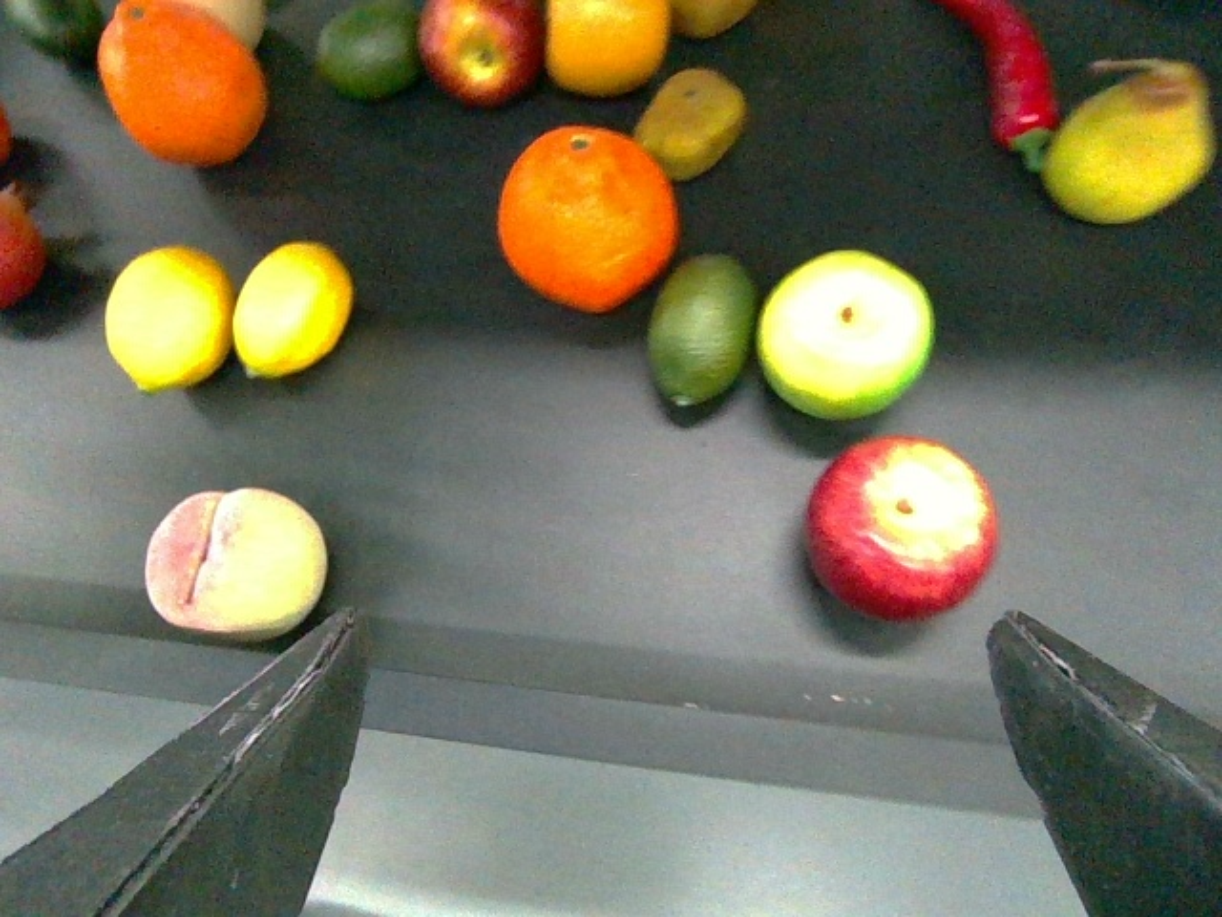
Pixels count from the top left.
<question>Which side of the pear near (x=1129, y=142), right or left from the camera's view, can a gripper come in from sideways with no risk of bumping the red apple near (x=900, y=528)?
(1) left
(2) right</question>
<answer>2</answer>
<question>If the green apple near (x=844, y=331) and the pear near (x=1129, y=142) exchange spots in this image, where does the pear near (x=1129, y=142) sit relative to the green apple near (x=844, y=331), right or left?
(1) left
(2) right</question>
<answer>1</answer>
